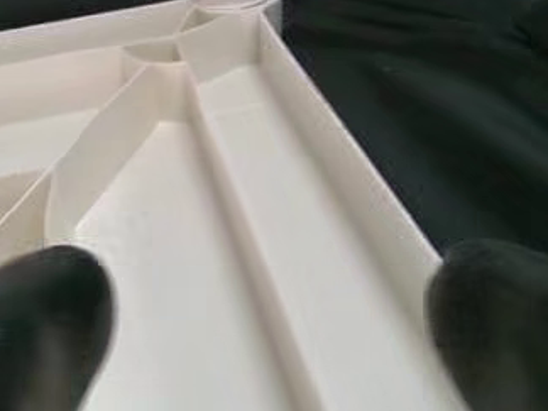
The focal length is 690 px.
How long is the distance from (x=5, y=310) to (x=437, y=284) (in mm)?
61

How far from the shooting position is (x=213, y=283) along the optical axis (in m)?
0.251

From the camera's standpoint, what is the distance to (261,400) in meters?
0.207

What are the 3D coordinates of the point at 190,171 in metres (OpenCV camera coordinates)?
(-0.039, -0.015, 0.310)

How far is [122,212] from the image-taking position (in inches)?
11.42

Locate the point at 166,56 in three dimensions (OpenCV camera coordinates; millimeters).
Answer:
(-56, -76, 354)

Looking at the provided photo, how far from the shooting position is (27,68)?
342 mm

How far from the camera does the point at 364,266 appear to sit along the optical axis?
0.233 metres

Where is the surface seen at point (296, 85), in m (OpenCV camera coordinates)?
(0.009, -0.054, 0.314)

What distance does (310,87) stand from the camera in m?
0.302

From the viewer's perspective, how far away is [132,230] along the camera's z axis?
27.9 centimetres

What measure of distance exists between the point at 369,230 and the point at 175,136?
13.2 centimetres

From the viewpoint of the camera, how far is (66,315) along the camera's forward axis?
8.1 cm

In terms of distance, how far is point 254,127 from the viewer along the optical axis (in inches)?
12.29
